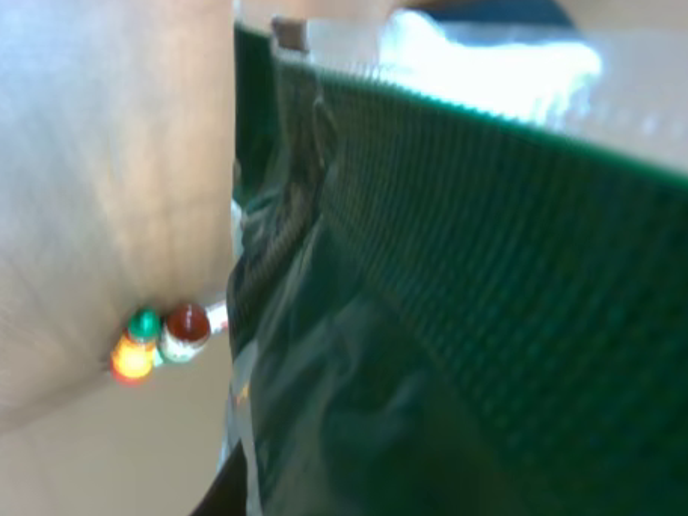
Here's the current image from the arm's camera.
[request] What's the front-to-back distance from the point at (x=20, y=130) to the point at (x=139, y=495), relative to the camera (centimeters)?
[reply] roughly 56 cm
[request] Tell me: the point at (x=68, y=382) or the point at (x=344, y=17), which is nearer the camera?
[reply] the point at (x=344, y=17)
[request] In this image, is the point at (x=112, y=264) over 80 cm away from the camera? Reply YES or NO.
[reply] NO
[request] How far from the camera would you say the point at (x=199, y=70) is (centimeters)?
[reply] roughly 29 cm
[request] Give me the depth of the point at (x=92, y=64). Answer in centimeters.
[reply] roughly 24 cm
